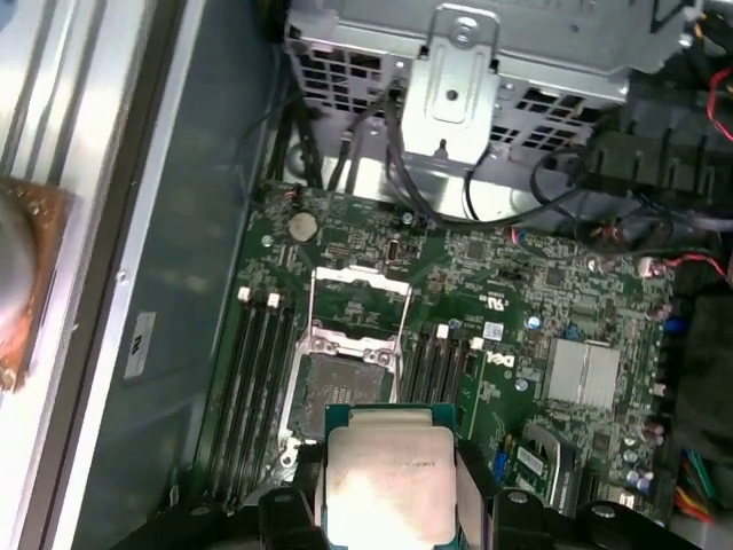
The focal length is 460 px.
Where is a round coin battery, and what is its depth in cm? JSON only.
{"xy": [301, 226], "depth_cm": 31.8}
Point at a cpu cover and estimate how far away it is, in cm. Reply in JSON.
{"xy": [361, 273], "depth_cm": 31.8}
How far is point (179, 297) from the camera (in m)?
0.241
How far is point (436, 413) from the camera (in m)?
0.161
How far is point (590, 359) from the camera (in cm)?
30.6
